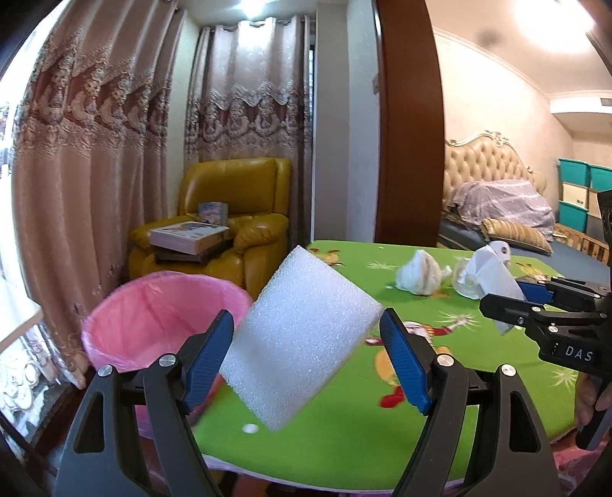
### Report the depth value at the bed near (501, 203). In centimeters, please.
141.4

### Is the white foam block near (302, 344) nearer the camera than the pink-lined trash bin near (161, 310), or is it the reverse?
white foam block

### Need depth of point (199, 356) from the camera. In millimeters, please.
72

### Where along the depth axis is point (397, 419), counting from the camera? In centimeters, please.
16.3

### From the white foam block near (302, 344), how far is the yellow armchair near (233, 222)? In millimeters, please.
1453

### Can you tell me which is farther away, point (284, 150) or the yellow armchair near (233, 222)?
point (284, 150)

